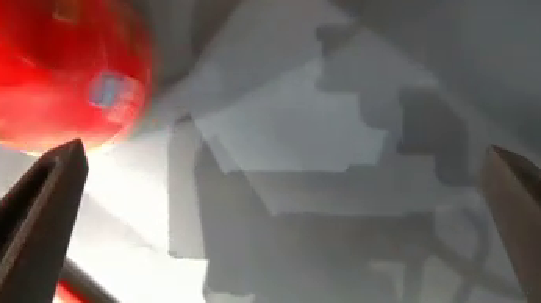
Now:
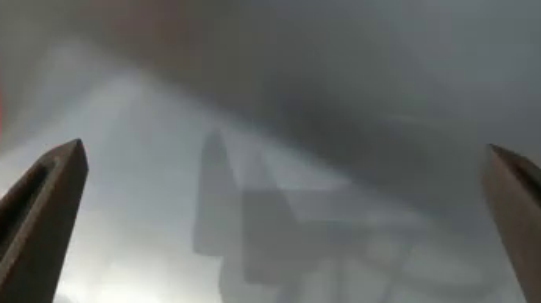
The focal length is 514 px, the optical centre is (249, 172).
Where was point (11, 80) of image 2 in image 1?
out of view
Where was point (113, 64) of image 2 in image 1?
out of view
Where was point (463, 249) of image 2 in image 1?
out of view
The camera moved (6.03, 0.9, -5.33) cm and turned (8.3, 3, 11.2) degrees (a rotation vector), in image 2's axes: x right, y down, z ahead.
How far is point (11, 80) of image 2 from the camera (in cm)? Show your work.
In image 1: out of view, so can't triangulate
Depth by eye ≈ 27.4 cm
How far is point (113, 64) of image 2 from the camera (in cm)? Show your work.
In image 1: out of view, so can't triangulate
Depth by eye ≈ 27.7 cm
